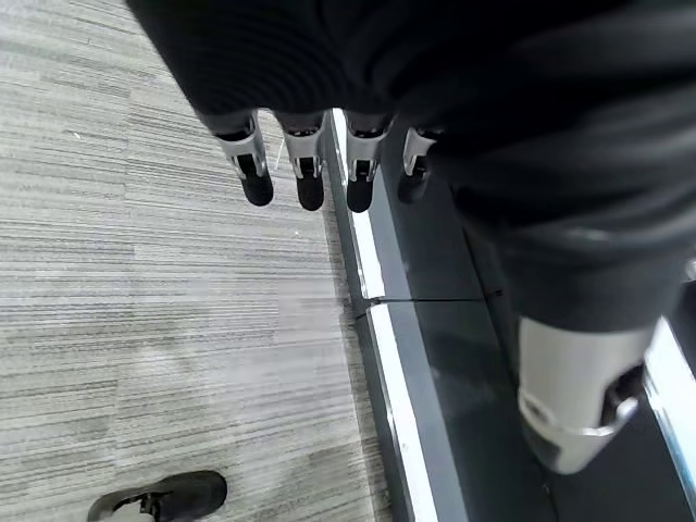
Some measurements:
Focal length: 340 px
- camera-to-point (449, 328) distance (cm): 74
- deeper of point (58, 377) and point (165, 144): point (165, 144)
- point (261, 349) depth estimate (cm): 68
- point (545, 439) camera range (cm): 8
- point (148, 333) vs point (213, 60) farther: point (148, 333)
